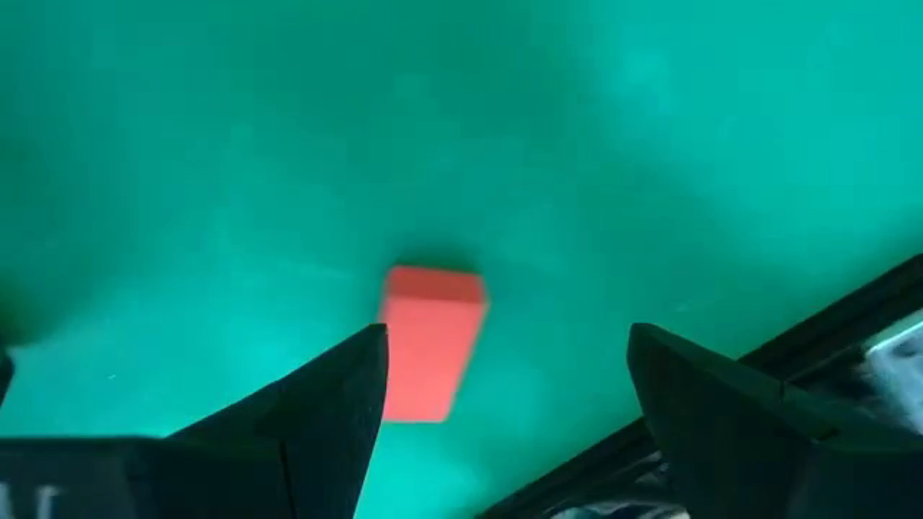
What side-to-side motion aligns the claw with the red block?
1.9 cm to the left

how far ahead along the gripper direction is the red block
About 2.8 cm

